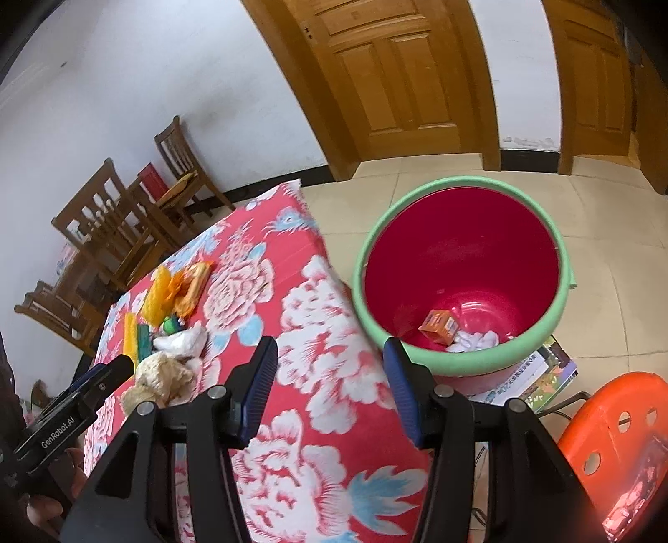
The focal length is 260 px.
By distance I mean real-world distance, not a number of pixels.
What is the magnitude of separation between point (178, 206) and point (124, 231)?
1.981 ft

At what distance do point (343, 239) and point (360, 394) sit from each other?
1.045 metres

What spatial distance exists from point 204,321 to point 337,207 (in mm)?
1169

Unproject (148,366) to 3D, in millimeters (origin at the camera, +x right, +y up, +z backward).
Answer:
(-184, -89, -198)

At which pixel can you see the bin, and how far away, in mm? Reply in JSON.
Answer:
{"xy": [459, 184], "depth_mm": 289}

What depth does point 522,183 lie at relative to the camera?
3.047 feet

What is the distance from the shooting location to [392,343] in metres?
0.106

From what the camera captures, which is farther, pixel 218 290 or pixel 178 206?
pixel 178 206

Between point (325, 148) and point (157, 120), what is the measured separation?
1459 millimetres

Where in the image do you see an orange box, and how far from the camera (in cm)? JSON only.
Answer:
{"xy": [439, 326], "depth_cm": 39.6}

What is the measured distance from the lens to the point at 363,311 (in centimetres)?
25.0

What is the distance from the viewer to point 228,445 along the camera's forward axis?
63 mm

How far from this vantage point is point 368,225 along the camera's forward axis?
116.8 cm

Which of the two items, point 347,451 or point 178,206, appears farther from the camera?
point 178,206

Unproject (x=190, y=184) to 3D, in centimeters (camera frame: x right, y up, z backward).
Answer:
(-102.7, 66.9, -157.1)

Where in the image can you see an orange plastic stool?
(618, 418)

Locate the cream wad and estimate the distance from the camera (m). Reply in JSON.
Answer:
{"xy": [163, 372], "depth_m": 0.202}

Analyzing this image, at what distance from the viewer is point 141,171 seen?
5.779 feet

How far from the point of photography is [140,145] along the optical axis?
1.671 metres

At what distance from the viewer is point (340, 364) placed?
193 mm

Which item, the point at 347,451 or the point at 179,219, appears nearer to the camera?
the point at 347,451
